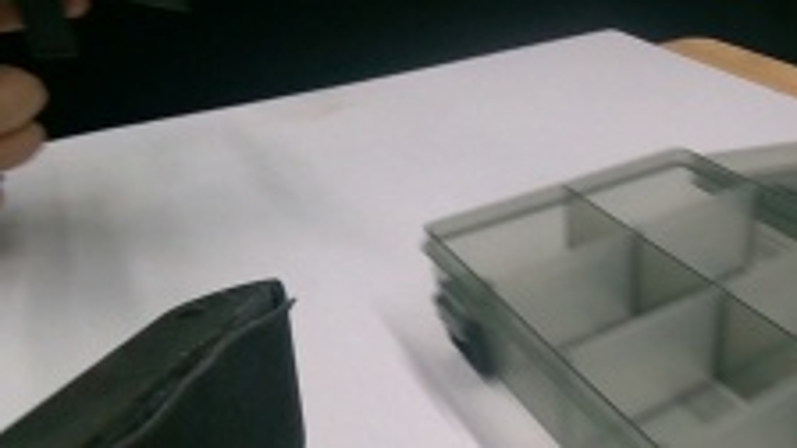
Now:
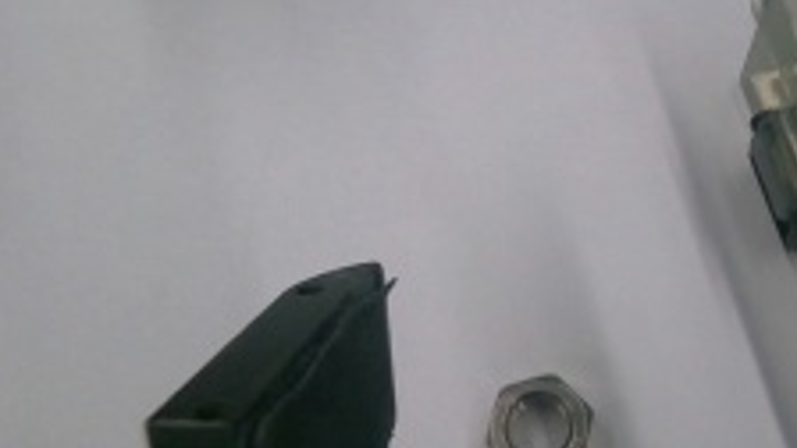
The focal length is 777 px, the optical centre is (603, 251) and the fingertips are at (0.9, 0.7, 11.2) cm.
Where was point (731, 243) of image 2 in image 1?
[449, 390]
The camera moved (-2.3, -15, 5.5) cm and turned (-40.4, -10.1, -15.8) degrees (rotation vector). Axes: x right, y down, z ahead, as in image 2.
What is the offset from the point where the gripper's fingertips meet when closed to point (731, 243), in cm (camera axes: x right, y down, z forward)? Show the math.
Same point in image 1: (449, 390)
Lens distortion: small
With the camera's turn undone = (449, 390) rotated by (40.4, 10.1, 15.8) degrees = (629, -229)
Parallax in y = -229 - 243 = -472 px
Pixels from centre = -229 - 251 = -480 px
Depth = (focal length * move down - pixels from centre * move ahead) / parallax = (777 * (-15) - (-480) * 5.5) / (-472) = (-11655 - (-2640)) / (-472) = -9015 / (-472) = 19.1 cm
Right of the camera = (x - centre x) * depth / focal length = (731 - 603) * 19.1 / 777 = 3.1 cm
Down from the camera = (y - centre y) * depth / focal length = (243 - 251) * 19.1 / 777 = -0.2 cm
From the fingertips = (right, down, depth) - fingertips = (3.1, -0.2, 19.1) - (0.9, 0.7, 11.2) = (2.2, -0.9, 7.9) cm
Is that point where the fingertips would close? no
